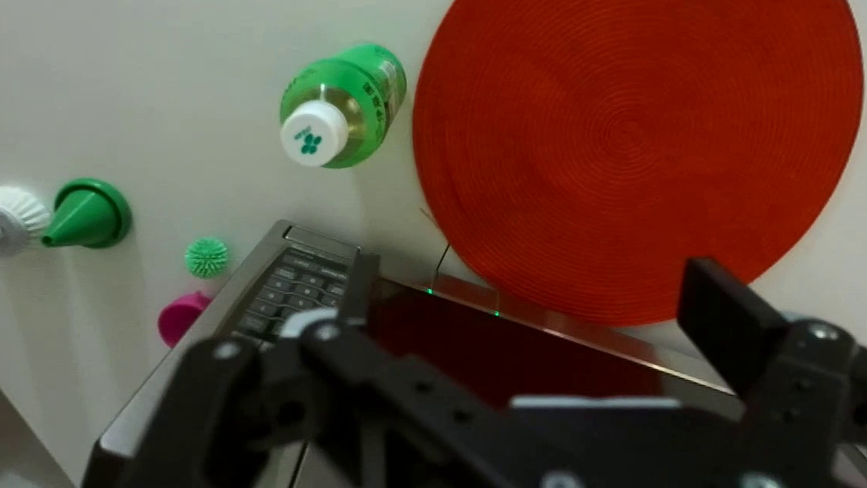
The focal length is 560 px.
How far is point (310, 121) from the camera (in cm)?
27.7
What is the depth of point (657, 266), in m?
0.524
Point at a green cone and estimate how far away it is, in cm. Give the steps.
Pixel: (91, 216)
Edges: (86, 247), (87, 178)
Apparent size = sqrt((87 - 86)^2 + (247 - 178)^2) = 69 px
Real size ≈ 6.2 cm
Distance = focal length * real size / apparent size = 560 * 6.2 / 69 = 50.3 cm
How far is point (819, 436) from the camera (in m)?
0.080
